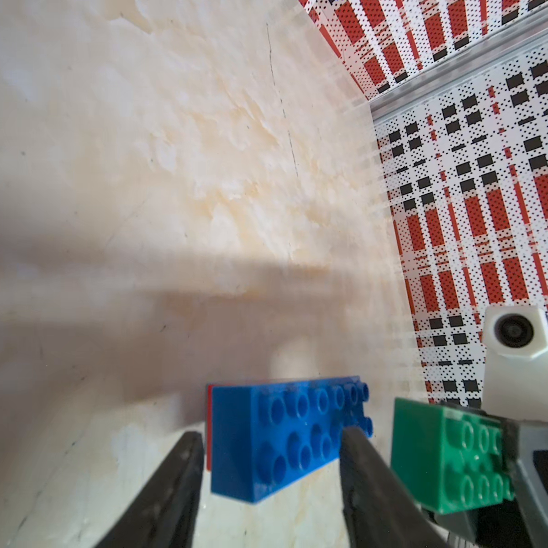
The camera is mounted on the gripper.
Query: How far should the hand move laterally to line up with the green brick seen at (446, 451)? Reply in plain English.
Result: The horizontal offset in the image from the tool tip to the green brick seen at (446, 451) is 6 cm right.
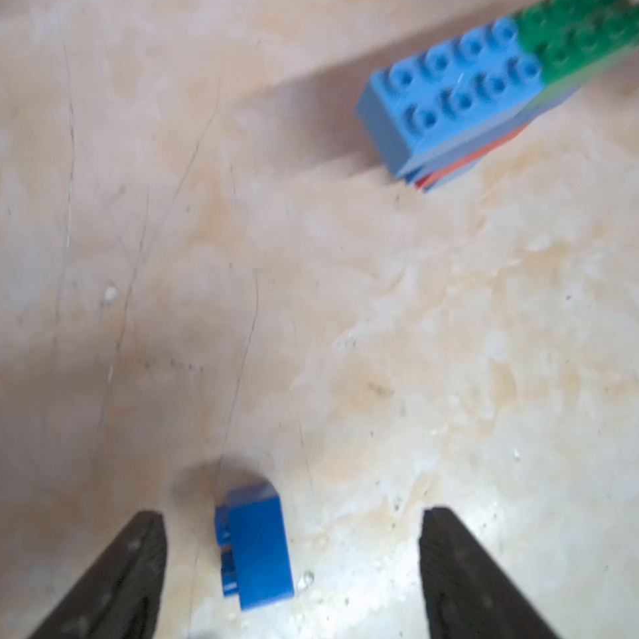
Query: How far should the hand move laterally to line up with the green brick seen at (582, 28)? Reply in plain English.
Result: The horizontal offset in the image from the tool tip to the green brick seen at (582, 28) is 12 cm right.
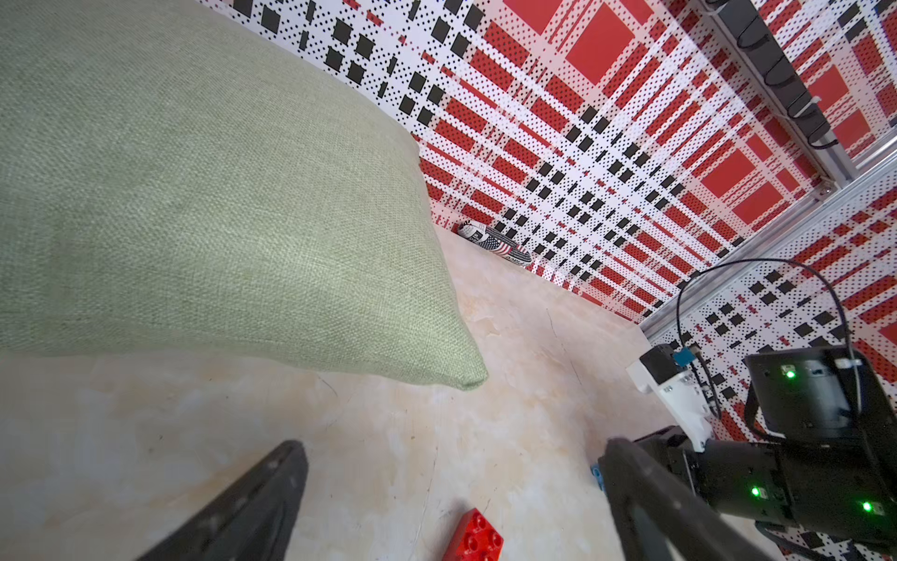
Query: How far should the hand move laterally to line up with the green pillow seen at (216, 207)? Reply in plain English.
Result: The horizontal offset in the image from the tool tip to the green pillow seen at (216, 207) is 12 cm left.
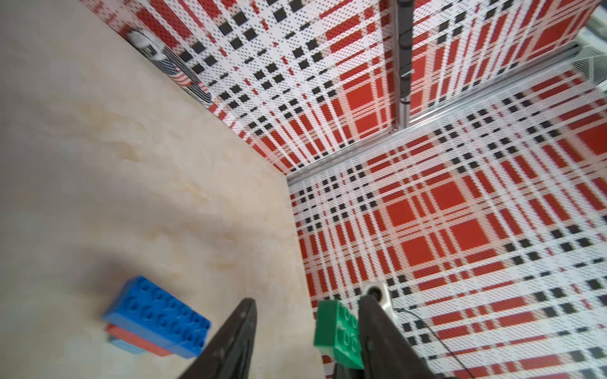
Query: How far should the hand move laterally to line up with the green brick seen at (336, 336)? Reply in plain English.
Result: The horizontal offset in the image from the tool tip to the green brick seen at (336, 336) is 2 cm right.
